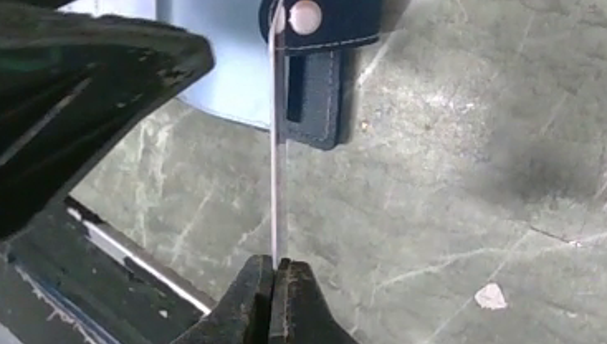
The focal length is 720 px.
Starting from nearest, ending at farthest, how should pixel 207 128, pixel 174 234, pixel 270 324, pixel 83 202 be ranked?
1. pixel 270 324
2. pixel 207 128
3. pixel 174 234
4. pixel 83 202

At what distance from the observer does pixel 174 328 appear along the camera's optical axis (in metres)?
0.341

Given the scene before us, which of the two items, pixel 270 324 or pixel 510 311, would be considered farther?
pixel 510 311

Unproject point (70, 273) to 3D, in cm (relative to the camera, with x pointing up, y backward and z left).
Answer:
(-5.6, -39.1, 12.7)

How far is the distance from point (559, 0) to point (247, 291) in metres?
0.125

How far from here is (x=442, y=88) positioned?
21.9 centimetres

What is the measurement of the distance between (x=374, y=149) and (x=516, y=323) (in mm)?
72

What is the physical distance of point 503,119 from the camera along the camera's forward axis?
0.685 ft

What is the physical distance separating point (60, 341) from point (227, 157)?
0.627 feet

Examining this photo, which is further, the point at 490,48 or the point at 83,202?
the point at 83,202

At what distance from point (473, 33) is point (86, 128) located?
11.2 cm

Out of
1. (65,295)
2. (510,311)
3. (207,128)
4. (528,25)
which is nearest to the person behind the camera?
(528,25)

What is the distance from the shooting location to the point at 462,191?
224 millimetres

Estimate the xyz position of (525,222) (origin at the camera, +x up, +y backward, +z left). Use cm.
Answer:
(-1.5, -21.2, -6.6)

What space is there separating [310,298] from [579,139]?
114 mm

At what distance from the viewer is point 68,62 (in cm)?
17.6

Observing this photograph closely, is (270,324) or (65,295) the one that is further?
(65,295)

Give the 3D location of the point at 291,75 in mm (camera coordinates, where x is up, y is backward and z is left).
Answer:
(32, -242, 4)

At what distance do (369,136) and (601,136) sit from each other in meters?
0.076

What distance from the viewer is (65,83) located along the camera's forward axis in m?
0.179

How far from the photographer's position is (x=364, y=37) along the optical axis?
22.2 cm

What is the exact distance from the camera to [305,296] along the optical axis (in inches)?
4.50

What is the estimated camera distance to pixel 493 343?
23.1 cm
